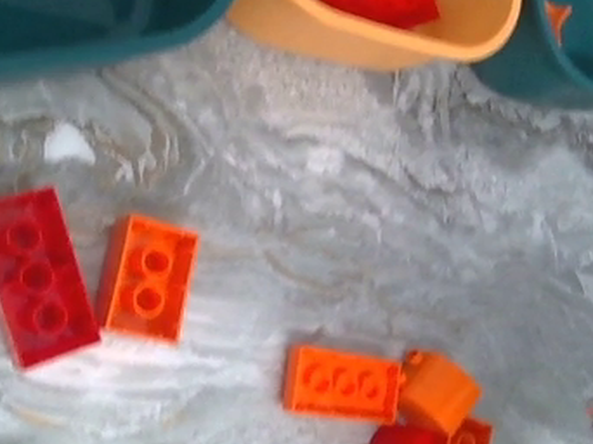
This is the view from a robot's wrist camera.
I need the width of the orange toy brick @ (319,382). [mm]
31 millimetres

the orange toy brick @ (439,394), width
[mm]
The orange toy brick @ (439,394): about 38 millimetres.

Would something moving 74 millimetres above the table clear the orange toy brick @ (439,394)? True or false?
True.

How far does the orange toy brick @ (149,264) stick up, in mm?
Its top is 23 millimetres up.

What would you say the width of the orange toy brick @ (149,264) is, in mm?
35 millimetres, roughly.

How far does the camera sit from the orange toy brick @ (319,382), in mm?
333 millimetres, roughly.

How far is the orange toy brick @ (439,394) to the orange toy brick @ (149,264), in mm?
That's roughly 165 millimetres.

